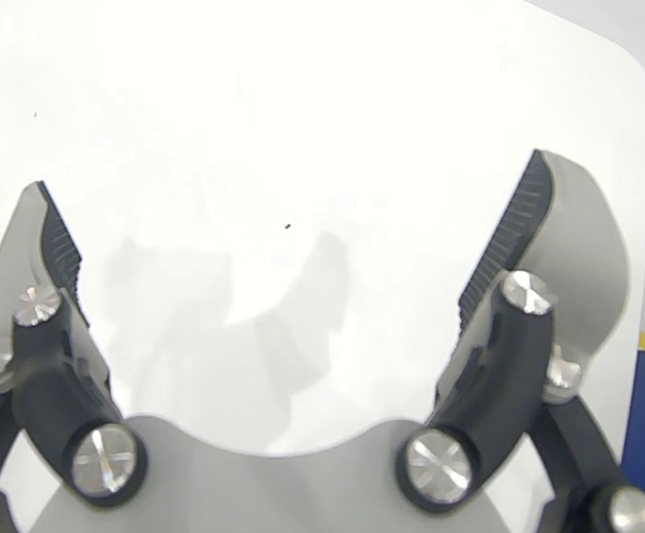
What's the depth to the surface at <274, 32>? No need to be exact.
30 cm
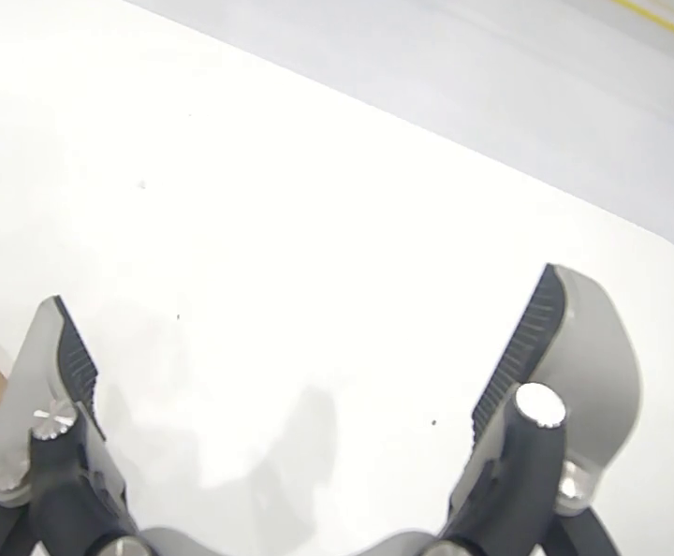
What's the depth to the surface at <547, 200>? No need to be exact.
43 cm
